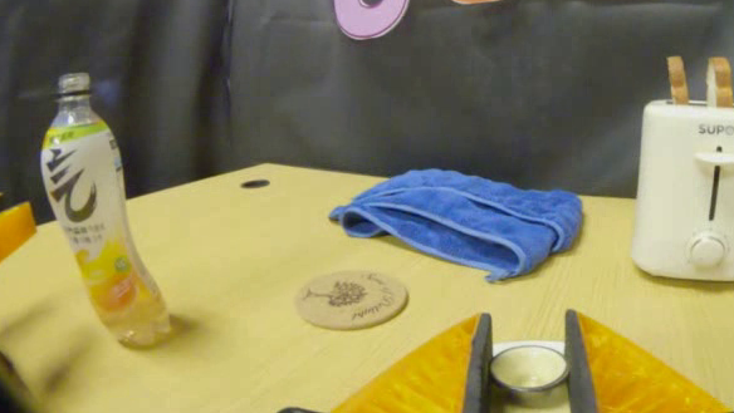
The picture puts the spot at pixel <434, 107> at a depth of 69 cm.
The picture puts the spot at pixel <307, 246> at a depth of 46 cm.
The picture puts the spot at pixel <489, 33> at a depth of 57 cm.
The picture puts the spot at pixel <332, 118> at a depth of 86 cm.
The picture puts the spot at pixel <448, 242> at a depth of 39 cm.
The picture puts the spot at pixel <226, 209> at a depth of 65 cm.
